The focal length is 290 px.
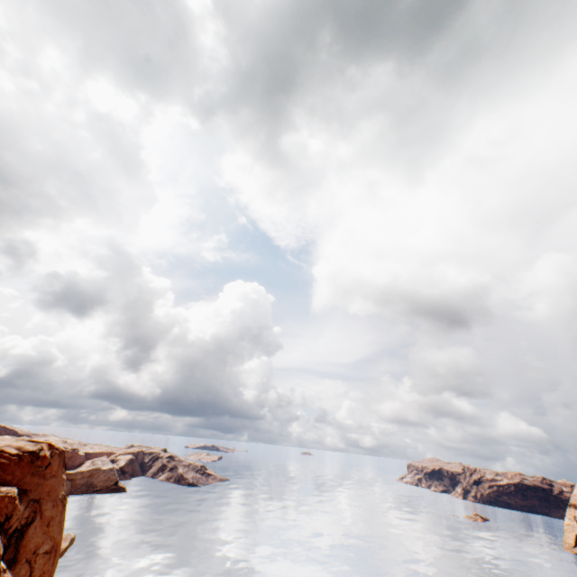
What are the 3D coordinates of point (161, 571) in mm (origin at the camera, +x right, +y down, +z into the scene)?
(-22145, 49413, 50438)

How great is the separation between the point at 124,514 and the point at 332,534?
55761 millimetres

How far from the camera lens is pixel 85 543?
58.1 m

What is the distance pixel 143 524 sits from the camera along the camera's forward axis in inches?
2808

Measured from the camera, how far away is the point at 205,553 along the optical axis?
194 feet

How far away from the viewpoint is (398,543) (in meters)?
75.6

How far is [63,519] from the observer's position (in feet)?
132

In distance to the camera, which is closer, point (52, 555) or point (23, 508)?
point (23, 508)

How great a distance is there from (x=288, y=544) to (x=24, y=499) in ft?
190

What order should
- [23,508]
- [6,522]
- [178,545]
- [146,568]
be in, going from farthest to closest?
[178,545]
[146,568]
[23,508]
[6,522]

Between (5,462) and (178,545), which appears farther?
(178,545)

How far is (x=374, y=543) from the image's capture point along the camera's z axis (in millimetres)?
73938

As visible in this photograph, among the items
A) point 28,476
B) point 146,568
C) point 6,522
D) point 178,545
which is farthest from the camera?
point 178,545

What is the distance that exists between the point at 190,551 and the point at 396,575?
4162 centimetres

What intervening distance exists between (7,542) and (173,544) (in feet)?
136

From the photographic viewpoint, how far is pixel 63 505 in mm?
41094

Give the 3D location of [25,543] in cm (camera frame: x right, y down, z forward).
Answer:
(-3106, 3010, 3409)

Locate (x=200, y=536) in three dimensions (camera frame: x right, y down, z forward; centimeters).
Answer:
(-2038, 5758, 6688)

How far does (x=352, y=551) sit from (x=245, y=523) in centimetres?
2938

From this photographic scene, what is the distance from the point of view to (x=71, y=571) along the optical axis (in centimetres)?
4769

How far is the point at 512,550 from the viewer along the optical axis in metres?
78.8

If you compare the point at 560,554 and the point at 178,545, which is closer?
the point at 178,545

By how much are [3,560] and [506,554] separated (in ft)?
346
